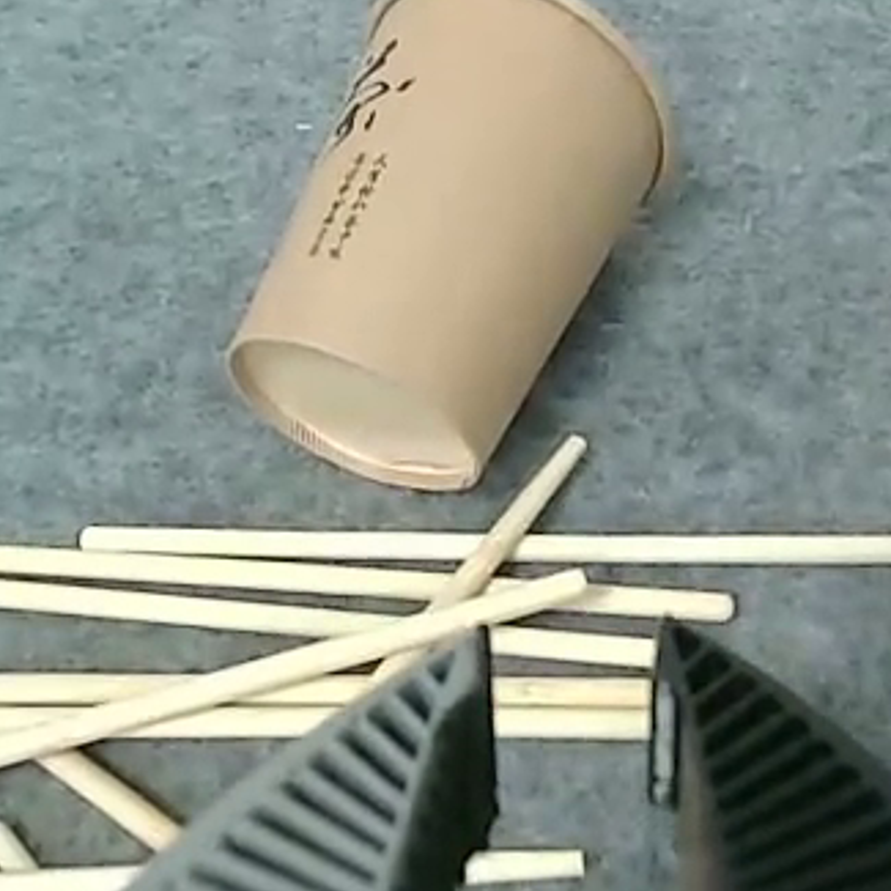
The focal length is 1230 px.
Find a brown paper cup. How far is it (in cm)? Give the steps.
Position in the image: (500, 143)
Edges: (313, 168), (588, 286)
Apparent size = sqrt((588 - 313)**2 + (286 - 168)**2) = 299 px
Real size ~ 5.5 cm
Depth = focal length * real size / apparent size = 1230 * 5.5 / 299 = 22.6 cm
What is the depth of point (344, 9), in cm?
34.0
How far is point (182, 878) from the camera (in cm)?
9.1
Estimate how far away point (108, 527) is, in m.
0.245
